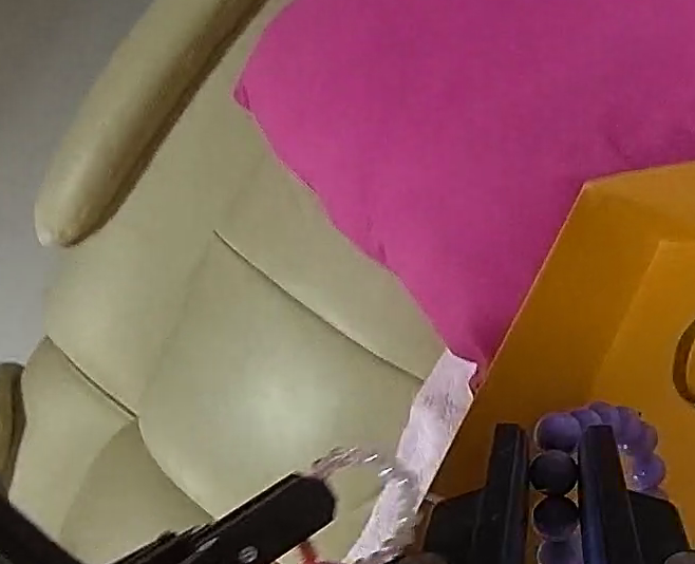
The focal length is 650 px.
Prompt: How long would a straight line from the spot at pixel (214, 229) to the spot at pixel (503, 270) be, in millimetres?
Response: 353 millimetres.

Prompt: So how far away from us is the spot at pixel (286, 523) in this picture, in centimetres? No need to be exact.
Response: 21 centimetres.

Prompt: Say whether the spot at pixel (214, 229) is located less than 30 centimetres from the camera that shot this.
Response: Nope.

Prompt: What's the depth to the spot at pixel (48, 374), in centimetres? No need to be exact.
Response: 87 centimetres.

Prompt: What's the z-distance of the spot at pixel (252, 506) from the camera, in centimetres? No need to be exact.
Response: 21 centimetres.

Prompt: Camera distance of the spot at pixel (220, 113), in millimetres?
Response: 681 millimetres.

